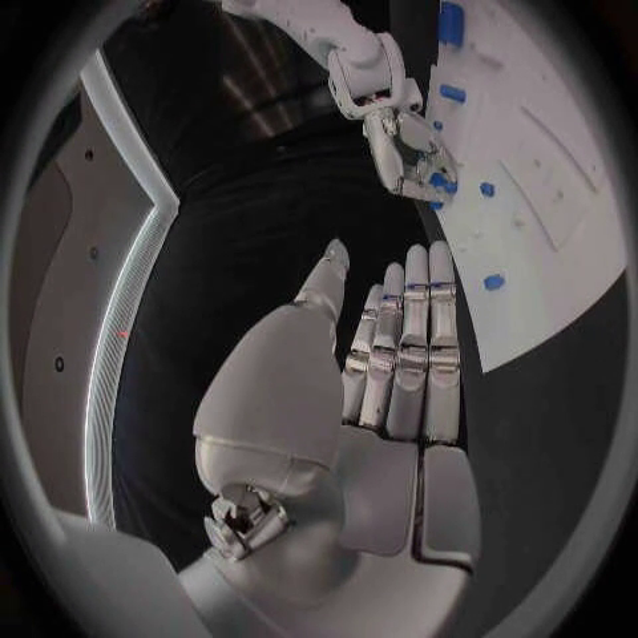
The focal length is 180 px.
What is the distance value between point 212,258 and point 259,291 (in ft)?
1.427

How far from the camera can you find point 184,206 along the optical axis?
1.184 m

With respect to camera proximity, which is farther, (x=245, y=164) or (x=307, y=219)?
(x=245, y=164)

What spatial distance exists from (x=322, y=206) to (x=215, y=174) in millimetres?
1069

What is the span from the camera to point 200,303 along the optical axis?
32.69 inches

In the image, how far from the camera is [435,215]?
1.058 feet

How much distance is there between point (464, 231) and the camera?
22.6 cm

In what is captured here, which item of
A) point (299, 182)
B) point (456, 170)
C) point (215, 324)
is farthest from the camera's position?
point (299, 182)

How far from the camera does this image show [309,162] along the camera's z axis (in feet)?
3.984

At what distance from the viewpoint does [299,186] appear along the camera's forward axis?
1.087 metres

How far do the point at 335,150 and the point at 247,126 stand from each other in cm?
72.8

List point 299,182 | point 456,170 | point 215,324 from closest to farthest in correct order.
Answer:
point 456,170 → point 215,324 → point 299,182

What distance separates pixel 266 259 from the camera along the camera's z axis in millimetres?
878

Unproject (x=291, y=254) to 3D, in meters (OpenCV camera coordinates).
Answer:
(-0.152, -0.257, 0.867)

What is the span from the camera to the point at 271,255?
2.902ft

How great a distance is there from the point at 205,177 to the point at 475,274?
1.842 metres

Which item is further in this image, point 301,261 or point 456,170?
point 301,261

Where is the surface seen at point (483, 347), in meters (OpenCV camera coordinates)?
(0.234, 0.034, 0.198)

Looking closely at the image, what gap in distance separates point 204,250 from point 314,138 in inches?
44.76

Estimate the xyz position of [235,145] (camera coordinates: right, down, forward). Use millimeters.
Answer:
(-722, -1160, 1135)

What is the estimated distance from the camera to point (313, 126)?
1.137 metres

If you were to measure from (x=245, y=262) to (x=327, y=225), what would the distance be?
1.535ft

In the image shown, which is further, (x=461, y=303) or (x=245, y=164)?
(x=245, y=164)
